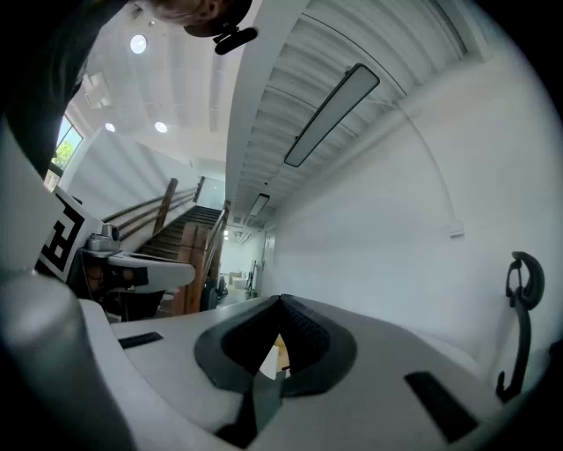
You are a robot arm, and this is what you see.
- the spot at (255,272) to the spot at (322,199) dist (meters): 3.64
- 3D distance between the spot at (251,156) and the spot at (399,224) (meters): 2.10
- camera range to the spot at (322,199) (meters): 1.82
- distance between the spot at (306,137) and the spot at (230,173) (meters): 1.49
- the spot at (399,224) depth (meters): 0.80
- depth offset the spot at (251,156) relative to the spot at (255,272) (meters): -2.55
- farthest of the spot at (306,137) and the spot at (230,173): spot at (230,173)
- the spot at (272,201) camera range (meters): 3.42
